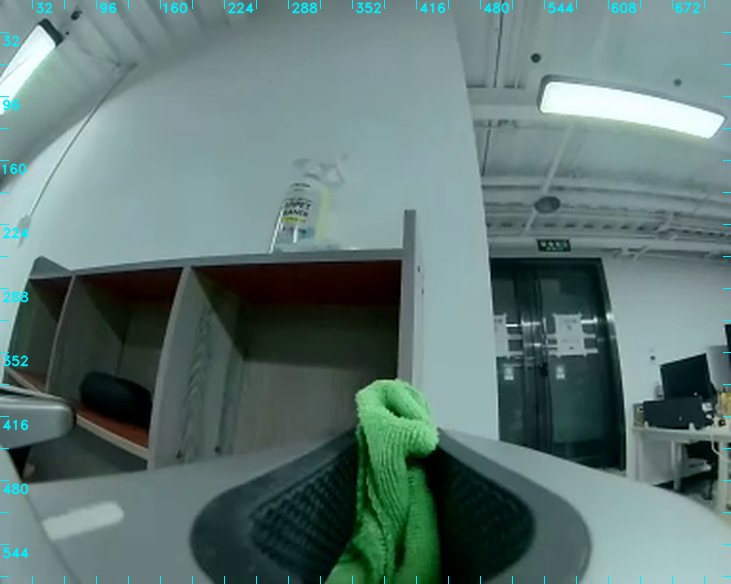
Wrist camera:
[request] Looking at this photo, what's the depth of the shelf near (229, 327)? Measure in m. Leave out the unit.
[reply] 0.38
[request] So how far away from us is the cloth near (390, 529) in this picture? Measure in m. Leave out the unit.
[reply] 0.08
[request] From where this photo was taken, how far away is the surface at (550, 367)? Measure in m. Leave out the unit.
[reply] 2.52
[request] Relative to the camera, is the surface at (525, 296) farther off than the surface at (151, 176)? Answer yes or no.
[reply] yes
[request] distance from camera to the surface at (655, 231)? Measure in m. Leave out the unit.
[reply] 2.27
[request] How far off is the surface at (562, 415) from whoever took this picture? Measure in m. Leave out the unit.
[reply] 2.32
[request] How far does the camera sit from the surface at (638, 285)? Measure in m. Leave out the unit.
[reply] 2.42
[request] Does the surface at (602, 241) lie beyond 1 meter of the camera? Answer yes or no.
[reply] yes
